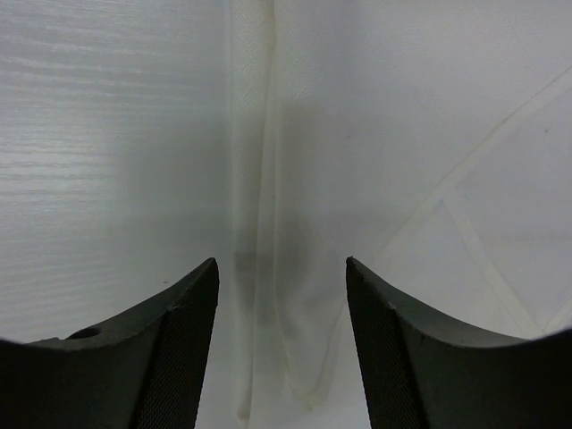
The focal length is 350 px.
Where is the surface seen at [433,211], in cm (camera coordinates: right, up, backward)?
(8.1, 0.2, -18.9)

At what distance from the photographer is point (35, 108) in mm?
117

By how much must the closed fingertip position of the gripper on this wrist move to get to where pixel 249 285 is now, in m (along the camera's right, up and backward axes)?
(-0.015, -0.014, -0.023)

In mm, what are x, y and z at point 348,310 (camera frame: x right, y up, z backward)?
(36, -54, -199)

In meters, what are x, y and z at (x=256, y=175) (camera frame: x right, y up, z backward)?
(-0.012, 0.017, -0.150)

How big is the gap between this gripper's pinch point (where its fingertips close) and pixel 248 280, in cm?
2.9

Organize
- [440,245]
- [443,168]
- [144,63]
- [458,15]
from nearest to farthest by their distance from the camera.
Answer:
[144,63] < [458,15] < [443,168] < [440,245]

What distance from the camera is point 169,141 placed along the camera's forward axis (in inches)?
5.28

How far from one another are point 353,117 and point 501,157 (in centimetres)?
9.5

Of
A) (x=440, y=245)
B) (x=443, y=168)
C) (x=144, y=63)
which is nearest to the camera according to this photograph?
(x=144, y=63)

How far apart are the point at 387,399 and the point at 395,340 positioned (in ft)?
0.060

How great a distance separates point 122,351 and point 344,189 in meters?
0.124

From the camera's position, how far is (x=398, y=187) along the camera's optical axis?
17.4cm

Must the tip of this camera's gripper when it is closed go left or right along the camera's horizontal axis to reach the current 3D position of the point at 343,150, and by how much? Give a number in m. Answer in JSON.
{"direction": "right", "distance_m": 0.029}

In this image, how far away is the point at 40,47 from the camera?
0.111 metres

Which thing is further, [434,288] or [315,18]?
[434,288]

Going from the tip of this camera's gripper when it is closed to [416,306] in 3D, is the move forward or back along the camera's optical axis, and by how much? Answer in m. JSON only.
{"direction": "back", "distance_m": 0.057}

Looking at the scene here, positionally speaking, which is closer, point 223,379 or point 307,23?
point 307,23

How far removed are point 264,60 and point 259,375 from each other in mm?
165

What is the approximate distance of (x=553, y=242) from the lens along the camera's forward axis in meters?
0.231

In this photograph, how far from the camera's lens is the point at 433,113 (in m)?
0.164

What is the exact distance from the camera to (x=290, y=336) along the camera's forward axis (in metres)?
0.193

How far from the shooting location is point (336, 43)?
5.45 inches

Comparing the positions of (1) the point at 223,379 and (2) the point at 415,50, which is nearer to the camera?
(2) the point at 415,50

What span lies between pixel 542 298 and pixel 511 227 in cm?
8.3

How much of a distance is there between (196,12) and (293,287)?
12.8 centimetres

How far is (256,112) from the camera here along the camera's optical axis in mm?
140
